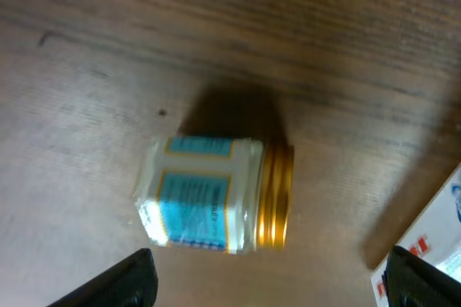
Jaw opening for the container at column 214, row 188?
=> 4.9 centimeters
